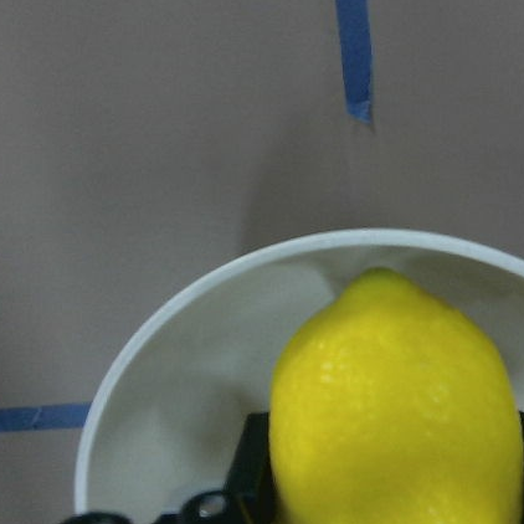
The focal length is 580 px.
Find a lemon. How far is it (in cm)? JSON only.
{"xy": [396, 435], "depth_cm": 12.9}
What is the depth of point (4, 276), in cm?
21.1
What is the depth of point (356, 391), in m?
0.134
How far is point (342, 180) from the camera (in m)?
0.192
